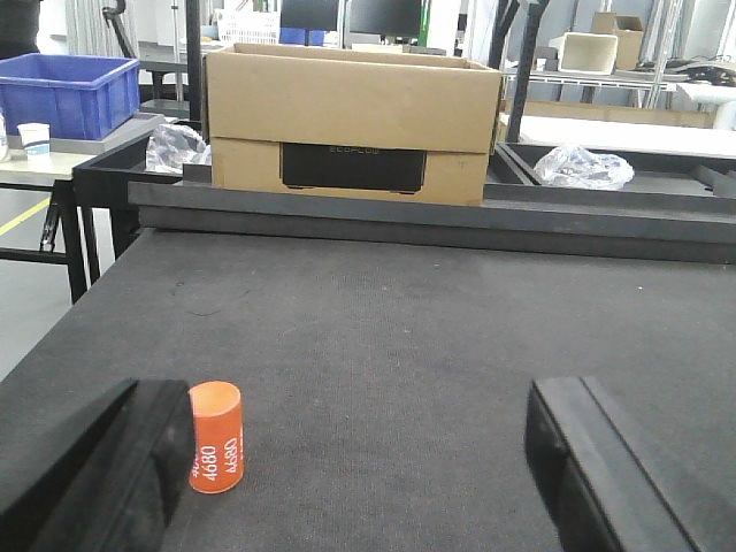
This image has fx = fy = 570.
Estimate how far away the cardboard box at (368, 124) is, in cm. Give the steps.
Physical span ≈ 45.3 cm
Endpoints: (209, 113), (493, 134)
Span in the image = √((493 − 209)² + (134 − 113)²) = 285 px
Distance = focal length × physical span / span in the image = 570 × 45.3 / 285 = 90.6 cm
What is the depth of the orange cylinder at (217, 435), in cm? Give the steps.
Physical span ≈ 8.9 cm
Endpoints: (217, 381), (217, 492)
Span in the image = 492 − 381 = 111 px
Distance = focal length × physical span / span in the image = 570 × 8.9 / 111 = 45.7 cm
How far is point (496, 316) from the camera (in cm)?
76.9
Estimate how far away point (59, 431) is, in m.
0.088
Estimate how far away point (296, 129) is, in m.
0.903
